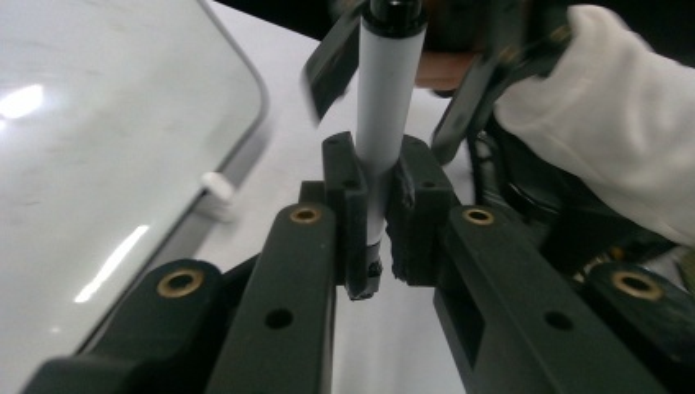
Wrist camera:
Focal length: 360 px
How far does the spot at 377,171 sit from the spot at 384,335, in cm?
=> around 15.6cm
Give me the depth of the spot at 45,243. I need it in cm.
=> around 14.8cm
Between the white marker @ 382,99 and the spot at 613,32, how much farther out is the latter, in cm?
=> around 13.2cm
Find which of the spot at 168,332 and the spot at 377,171 lies farther from the camera.
=> the spot at 377,171
Tell me which of the spot at 384,335 and the spot at 430,132 sits nearer to the lens.
=> the spot at 384,335
Say the depth of the spot at 99,35. I need it in cm.
=> around 19.0cm
